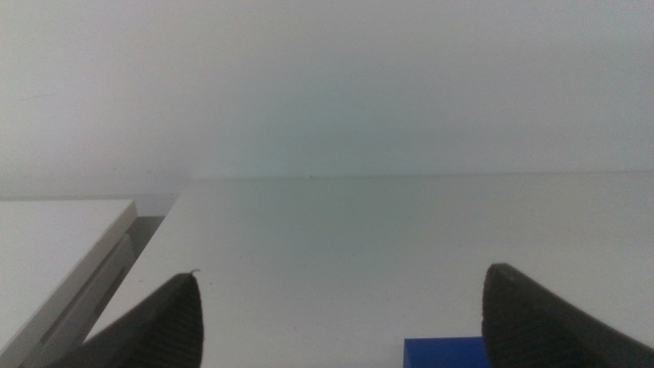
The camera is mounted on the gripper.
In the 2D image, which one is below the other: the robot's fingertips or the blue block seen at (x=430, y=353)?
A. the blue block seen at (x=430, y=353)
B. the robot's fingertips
A
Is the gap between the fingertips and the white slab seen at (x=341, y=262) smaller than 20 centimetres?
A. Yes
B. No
B
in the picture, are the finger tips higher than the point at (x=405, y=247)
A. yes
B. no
B
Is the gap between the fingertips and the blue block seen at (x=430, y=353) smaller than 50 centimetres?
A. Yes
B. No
A
